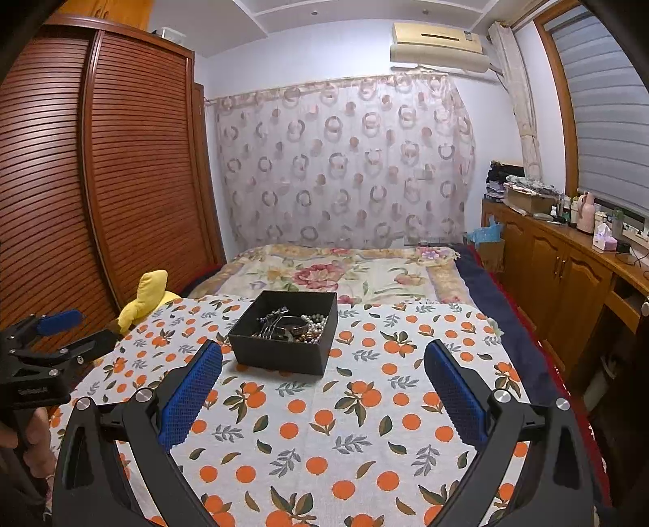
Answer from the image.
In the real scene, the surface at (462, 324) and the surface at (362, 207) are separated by 186 cm, point to point.
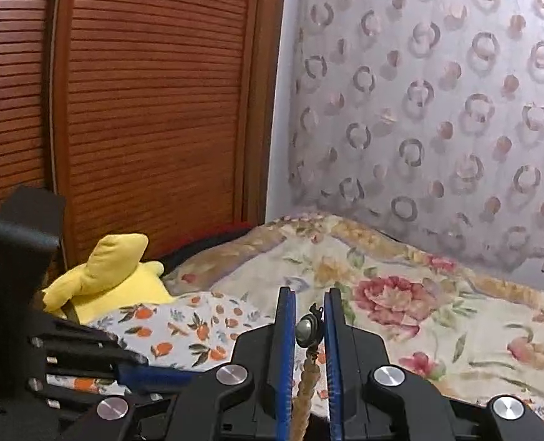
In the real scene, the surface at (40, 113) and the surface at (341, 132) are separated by 171 cm, point to point.
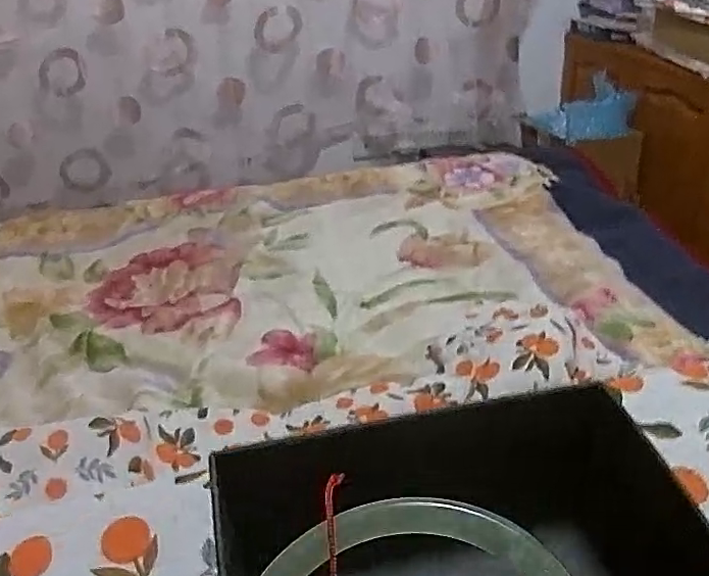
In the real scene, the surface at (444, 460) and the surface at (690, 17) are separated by 171 cm, point to point.
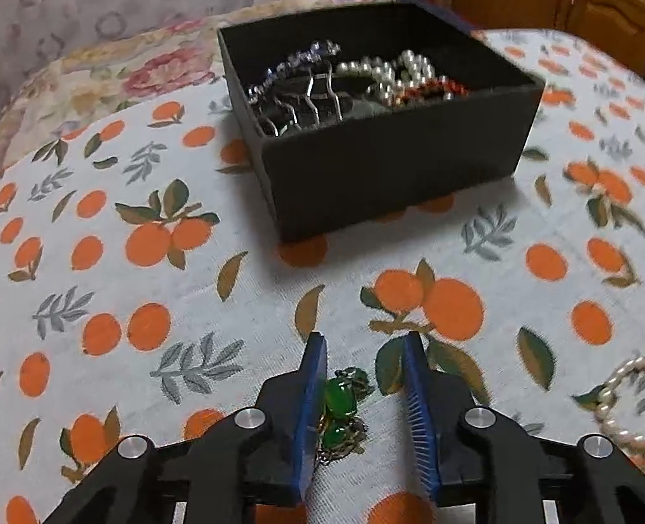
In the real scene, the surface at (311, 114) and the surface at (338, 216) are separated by 6 cm, point to point.
